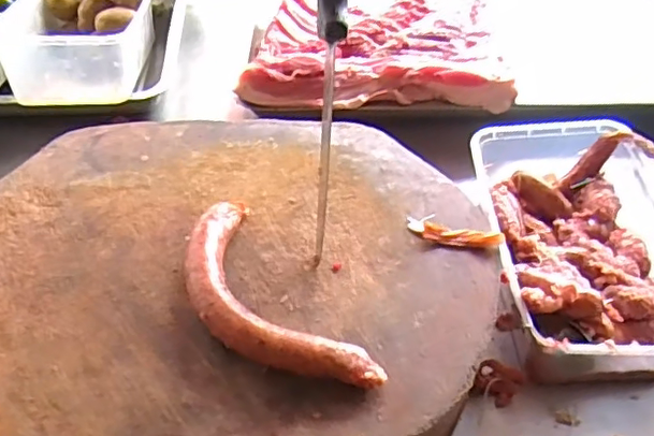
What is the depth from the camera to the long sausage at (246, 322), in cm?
46.6
